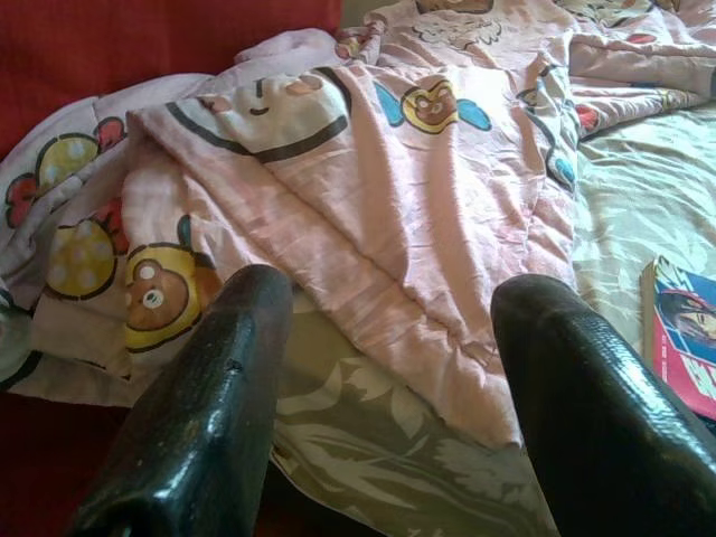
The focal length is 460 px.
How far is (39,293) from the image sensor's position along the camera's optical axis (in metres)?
0.37

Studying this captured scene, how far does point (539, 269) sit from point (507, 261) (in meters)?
0.03

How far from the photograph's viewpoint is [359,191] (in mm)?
366

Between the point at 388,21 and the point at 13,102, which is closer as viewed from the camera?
the point at 13,102

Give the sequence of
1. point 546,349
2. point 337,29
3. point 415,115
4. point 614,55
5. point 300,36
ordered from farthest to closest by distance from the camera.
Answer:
point 337,29
point 614,55
point 300,36
point 415,115
point 546,349

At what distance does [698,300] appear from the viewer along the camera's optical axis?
37.1cm

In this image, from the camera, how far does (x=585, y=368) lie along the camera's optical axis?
6.4 centimetres

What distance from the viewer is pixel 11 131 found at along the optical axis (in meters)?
0.37

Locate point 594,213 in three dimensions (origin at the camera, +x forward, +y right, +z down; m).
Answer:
(0.463, 0.240, -0.058)

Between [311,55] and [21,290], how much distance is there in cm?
38.4

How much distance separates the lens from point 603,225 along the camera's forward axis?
0.45 m

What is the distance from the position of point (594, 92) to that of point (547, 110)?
0.18 meters

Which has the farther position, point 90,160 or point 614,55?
point 614,55

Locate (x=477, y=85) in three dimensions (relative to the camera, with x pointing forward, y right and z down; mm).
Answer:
(518, 133, -212)

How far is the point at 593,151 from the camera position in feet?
1.80

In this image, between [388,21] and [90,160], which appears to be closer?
[90,160]

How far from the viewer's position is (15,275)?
0.35m

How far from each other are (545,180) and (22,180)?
1.530 ft

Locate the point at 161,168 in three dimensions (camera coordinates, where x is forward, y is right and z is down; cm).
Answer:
(35.9, -15.9, -8.0)

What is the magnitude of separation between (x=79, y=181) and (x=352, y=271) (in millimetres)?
258

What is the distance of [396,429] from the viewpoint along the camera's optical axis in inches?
13.44

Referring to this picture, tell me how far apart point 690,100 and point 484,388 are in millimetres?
630

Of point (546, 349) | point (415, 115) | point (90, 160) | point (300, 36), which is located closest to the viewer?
point (546, 349)
